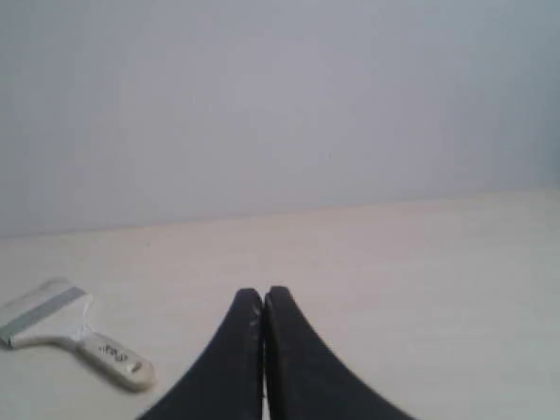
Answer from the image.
Before grasping the brush handle, does the gripper need to go left? Write 1 for yes and 0 for no. -> 1
Based on the wrist camera, what up or down move of the end effector aligns it with the brush handle? In centimeters, please. -> down: 22.9cm
